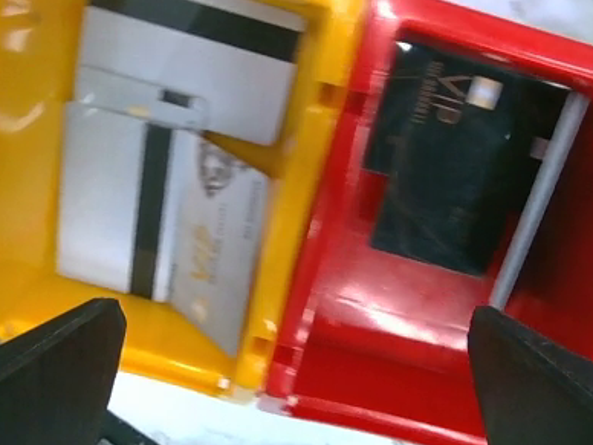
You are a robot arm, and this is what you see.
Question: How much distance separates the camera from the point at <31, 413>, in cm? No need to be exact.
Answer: 10 cm

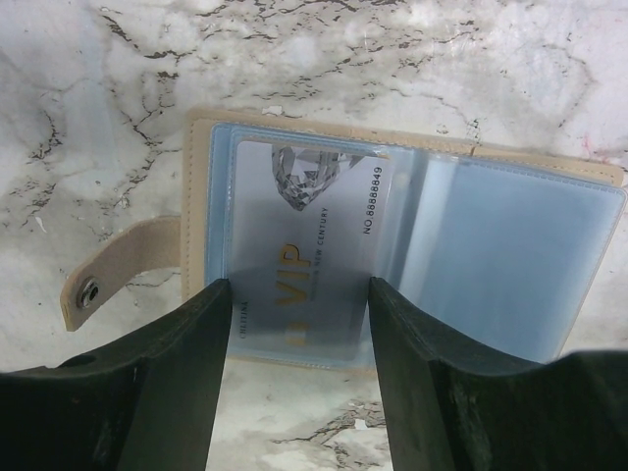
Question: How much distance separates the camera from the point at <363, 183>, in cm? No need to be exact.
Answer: 14 cm

